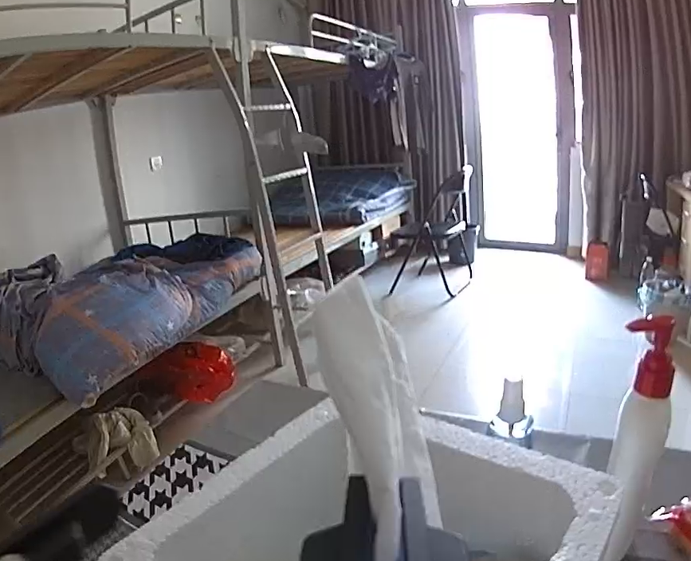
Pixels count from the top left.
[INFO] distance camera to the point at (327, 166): 413.3 centimeters.
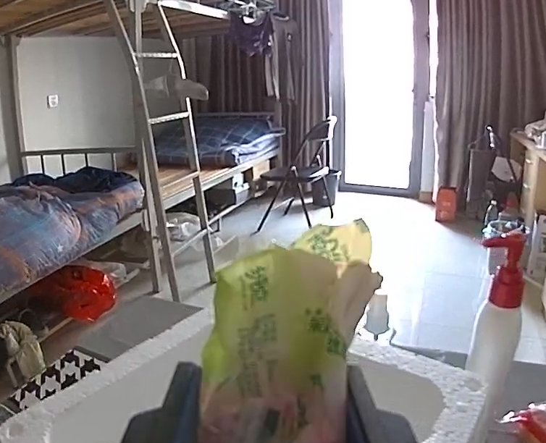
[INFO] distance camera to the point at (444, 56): 324.0 centimeters.
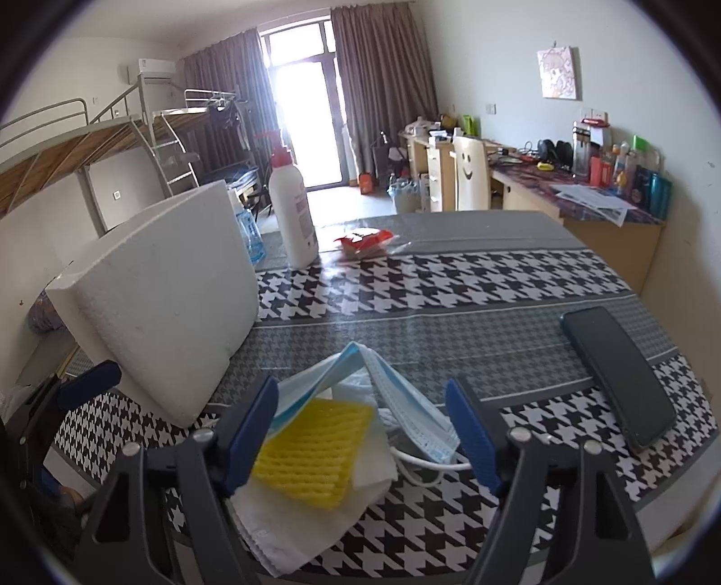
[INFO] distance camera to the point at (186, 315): 19.4 centimeters.
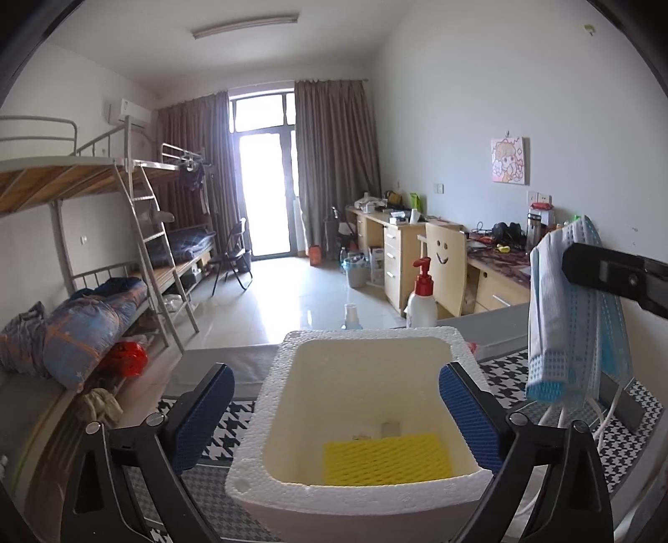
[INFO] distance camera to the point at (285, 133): 321.6 centimeters.
